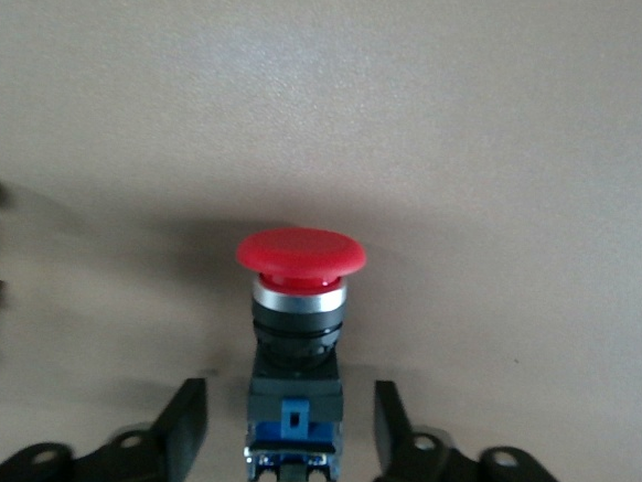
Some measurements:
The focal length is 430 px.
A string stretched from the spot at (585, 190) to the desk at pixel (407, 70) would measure 80 mm.
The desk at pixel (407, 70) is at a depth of 146 mm.
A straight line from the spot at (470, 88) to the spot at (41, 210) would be 155 mm long.
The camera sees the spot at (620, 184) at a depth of 158 mm.
